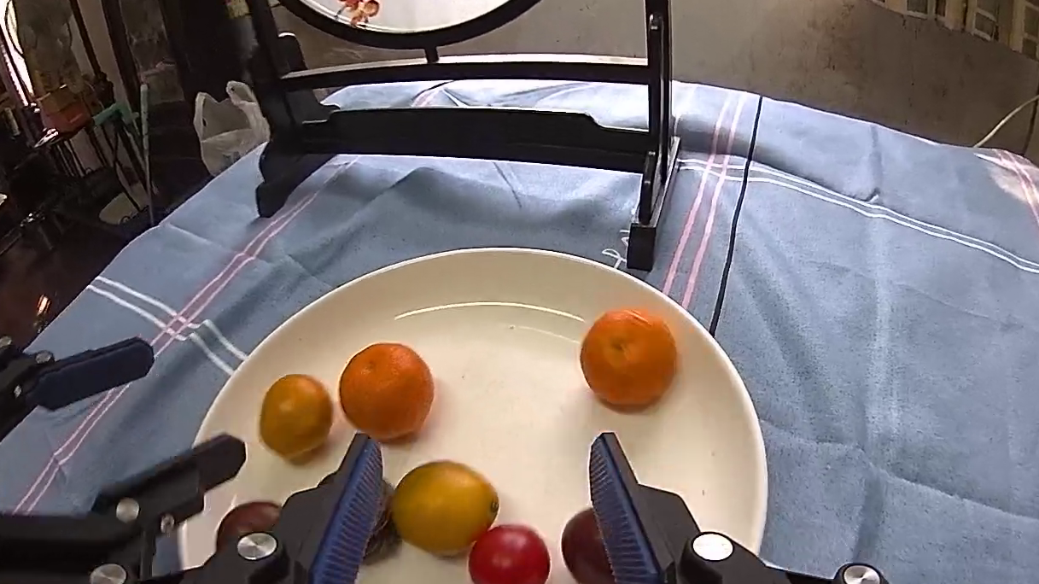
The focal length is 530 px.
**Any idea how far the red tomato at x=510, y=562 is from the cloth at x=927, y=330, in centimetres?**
My estimate is 27.9 cm.

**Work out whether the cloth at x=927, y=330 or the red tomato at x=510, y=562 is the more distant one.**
The cloth is deeper.

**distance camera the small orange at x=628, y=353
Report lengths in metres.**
Roughly 0.223 m.

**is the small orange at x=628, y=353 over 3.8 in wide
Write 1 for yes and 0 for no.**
0

